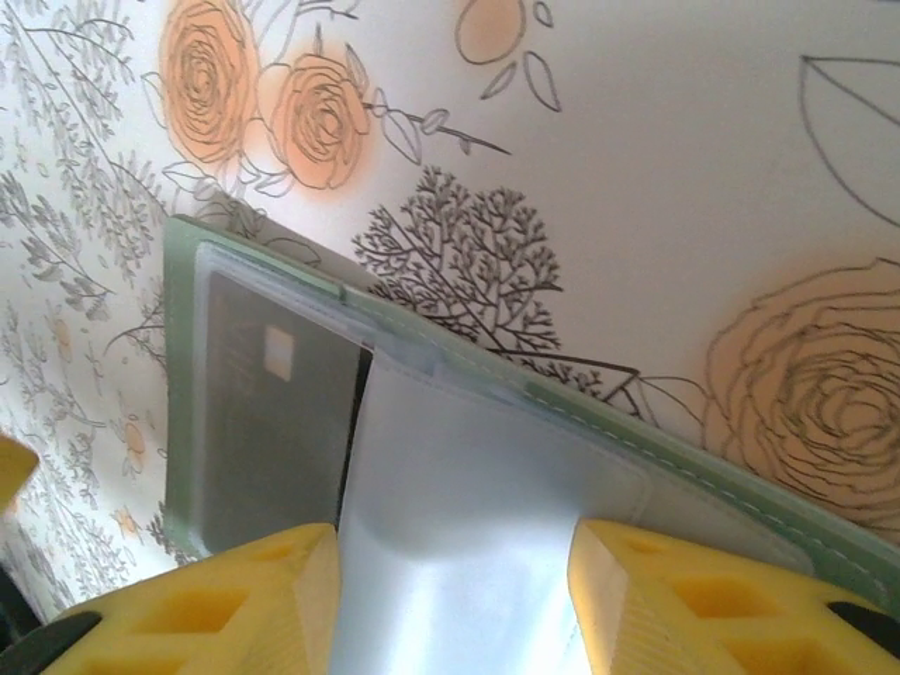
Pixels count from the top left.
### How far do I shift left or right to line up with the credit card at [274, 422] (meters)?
Something like 0.044 m to the left.

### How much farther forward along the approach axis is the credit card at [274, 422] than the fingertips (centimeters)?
About 4.1 cm along the axis.

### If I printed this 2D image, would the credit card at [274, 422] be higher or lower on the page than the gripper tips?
In the 2D image, the credit card at [274, 422] appears higher than the gripper tips.

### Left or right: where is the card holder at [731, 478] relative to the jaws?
right

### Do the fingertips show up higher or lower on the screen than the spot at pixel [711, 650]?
The fingertips are higher in the photo.

